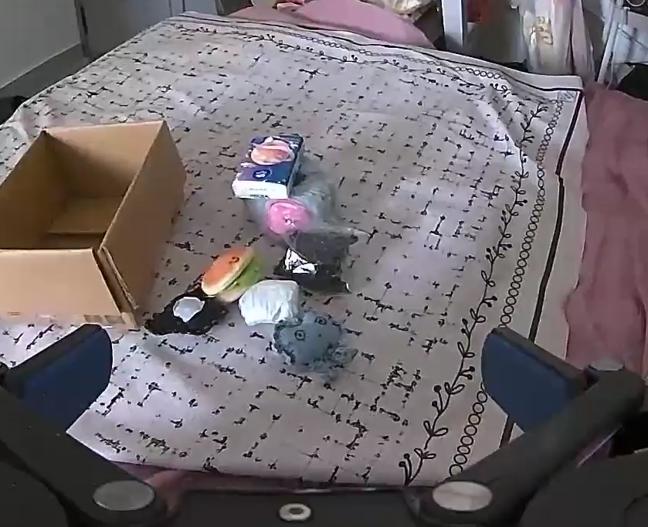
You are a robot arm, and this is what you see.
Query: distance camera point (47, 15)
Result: roughly 175.1 cm
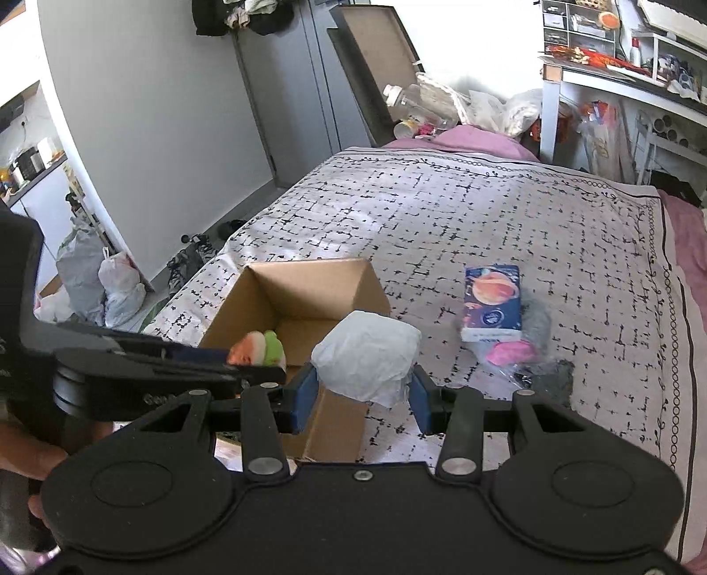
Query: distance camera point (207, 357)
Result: roughly 20.4 cm
